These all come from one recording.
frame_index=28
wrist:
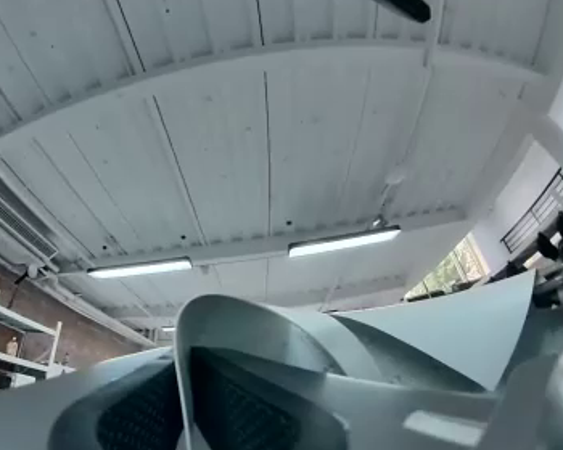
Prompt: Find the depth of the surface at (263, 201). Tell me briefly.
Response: Estimated at 7.8 feet.

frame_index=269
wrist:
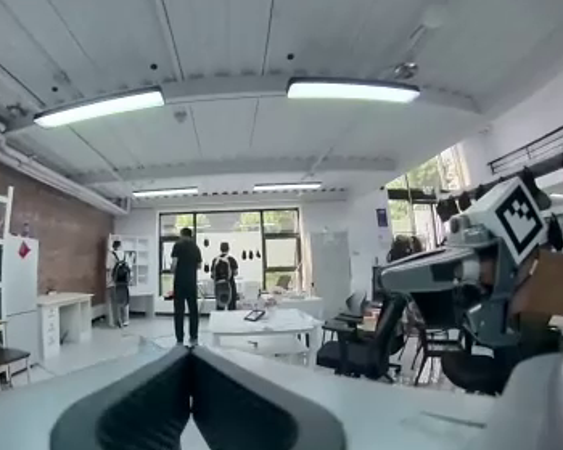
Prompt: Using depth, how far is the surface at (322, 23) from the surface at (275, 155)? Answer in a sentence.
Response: The distance is about 8.0 feet.

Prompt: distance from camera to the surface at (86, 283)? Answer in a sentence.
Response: The depth is 12.1 feet.

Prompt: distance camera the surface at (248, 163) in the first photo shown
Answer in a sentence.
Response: I'd say 6.5 feet.

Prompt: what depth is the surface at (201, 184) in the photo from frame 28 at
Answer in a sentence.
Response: I'd say 6.6 feet.

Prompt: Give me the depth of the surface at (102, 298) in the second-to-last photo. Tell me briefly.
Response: 11.3 feet, roughly.

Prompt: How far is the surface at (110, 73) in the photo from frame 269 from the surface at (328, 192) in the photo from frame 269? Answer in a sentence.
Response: The distance is about 17.4 feet.

